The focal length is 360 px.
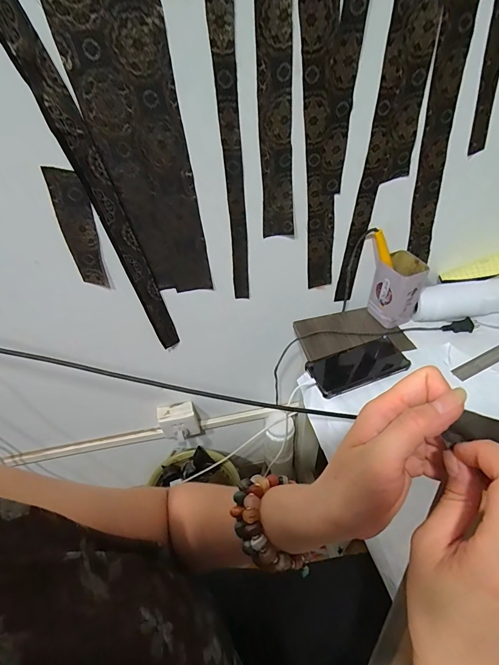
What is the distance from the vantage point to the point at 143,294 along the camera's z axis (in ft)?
2.125

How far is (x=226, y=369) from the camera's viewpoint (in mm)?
800

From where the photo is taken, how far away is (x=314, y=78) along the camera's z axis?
1.634 feet

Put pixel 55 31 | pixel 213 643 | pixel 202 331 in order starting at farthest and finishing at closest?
1. pixel 202 331
2. pixel 55 31
3. pixel 213 643

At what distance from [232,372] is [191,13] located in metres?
0.560

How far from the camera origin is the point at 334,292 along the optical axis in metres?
0.727

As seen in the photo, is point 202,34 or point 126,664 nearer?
point 126,664

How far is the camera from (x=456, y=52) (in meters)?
0.507

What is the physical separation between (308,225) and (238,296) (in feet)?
0.567

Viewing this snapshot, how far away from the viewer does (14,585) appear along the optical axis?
18.3cm

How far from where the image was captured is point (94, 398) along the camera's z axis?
2.676 feet

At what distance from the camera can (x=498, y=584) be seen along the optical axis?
0.143m

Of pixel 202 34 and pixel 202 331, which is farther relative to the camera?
pixel 202 331

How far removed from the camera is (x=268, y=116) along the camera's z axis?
1.687ft

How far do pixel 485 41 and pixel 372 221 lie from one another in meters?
0.236

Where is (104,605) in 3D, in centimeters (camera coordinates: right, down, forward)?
(-9.6, 18.3, 21.6)

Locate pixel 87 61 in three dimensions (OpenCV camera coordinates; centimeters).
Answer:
(-18.1, -29.7, 47.0)

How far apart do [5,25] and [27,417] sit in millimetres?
678

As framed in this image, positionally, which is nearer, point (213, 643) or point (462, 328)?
point (213, 643)

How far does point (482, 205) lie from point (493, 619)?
69.0cm

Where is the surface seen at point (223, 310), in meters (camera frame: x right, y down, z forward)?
(-0.048, -0.032, 0.710)

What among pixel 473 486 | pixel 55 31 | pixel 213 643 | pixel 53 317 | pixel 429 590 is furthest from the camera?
pixel 53 317

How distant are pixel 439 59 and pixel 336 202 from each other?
0.196 m
